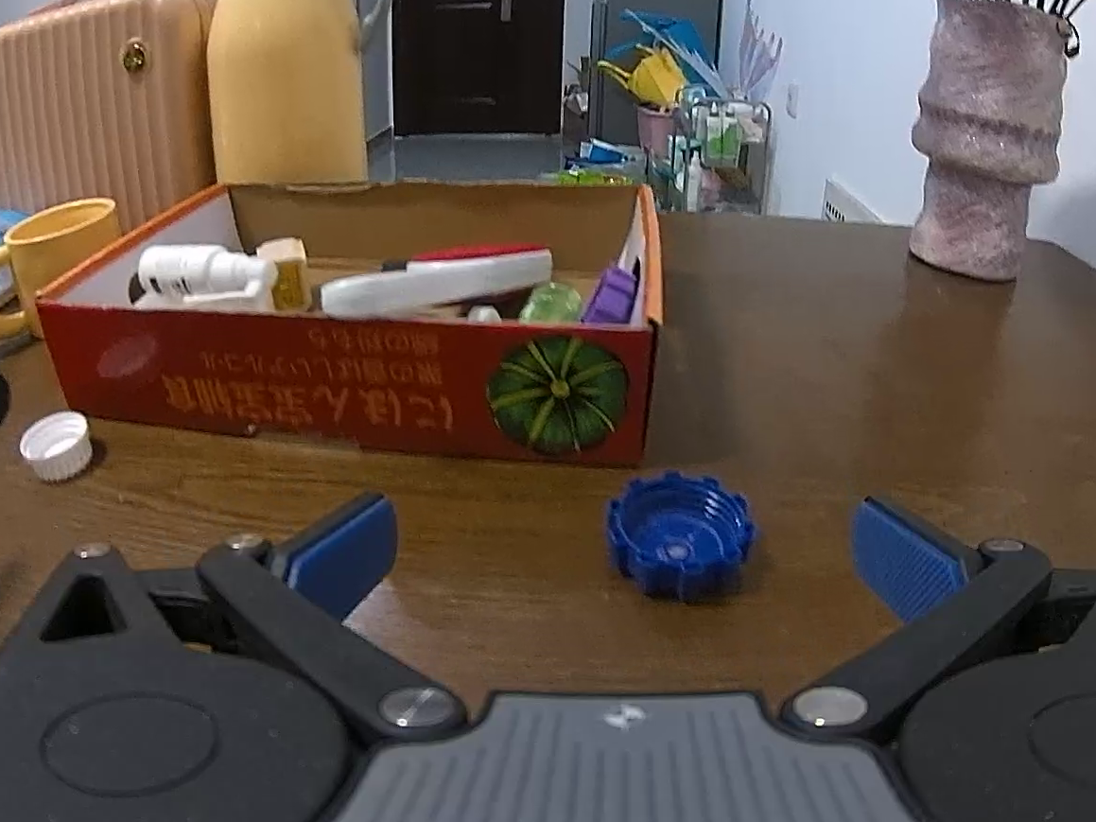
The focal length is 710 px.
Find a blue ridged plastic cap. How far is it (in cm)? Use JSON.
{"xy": [680, 534], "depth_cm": 25.1}
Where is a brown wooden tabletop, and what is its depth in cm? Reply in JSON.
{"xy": [815, 372], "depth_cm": 39.5}
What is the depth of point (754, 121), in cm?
197.7
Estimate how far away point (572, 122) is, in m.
3.754
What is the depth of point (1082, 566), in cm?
24.7
